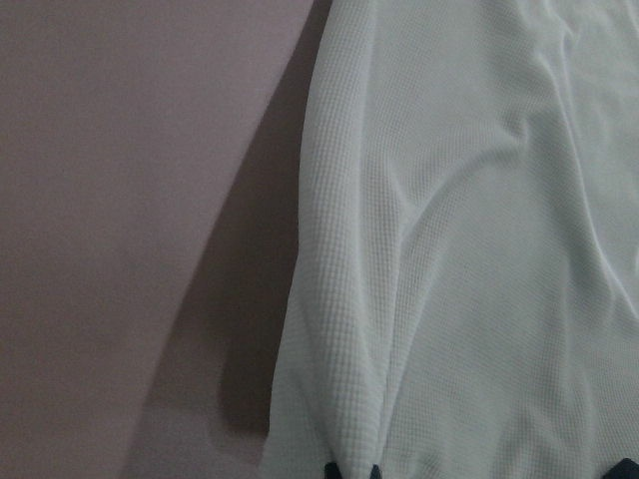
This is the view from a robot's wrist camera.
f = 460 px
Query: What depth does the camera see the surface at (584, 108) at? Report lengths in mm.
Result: 338 millimeters
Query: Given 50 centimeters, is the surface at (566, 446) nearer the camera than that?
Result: Yes
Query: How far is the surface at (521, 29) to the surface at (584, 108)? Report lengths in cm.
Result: 9 centimeters
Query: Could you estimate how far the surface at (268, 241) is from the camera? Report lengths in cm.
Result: 20 centimeters
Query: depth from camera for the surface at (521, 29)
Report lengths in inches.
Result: 12 inches
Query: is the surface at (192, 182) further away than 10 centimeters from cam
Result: Yes
